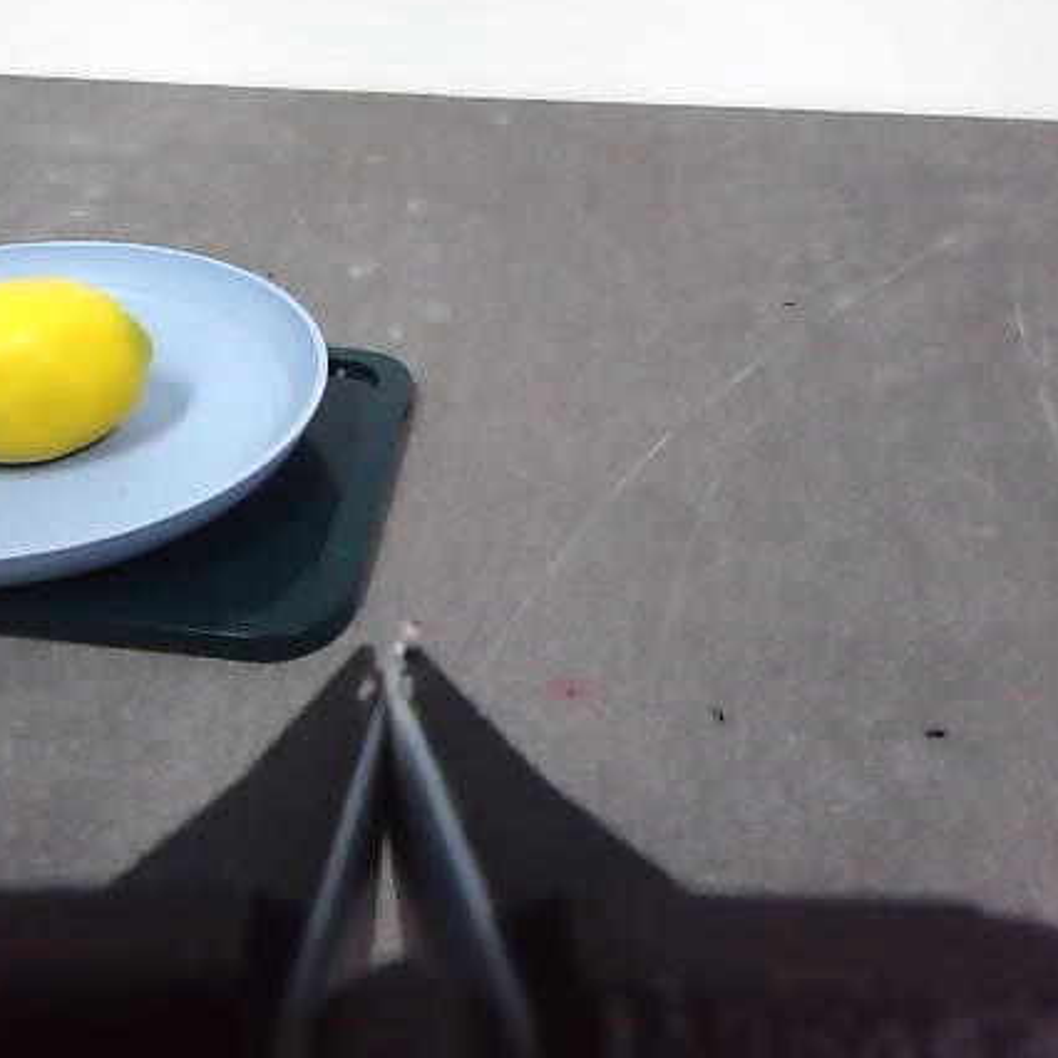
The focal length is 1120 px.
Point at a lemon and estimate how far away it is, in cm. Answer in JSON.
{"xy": [23, 368], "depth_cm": 32.5}
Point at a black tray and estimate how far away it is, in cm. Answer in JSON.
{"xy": [264, 584], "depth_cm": 31.5}
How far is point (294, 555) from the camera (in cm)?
32.6
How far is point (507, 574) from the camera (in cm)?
32.9
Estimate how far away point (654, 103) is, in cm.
72.7
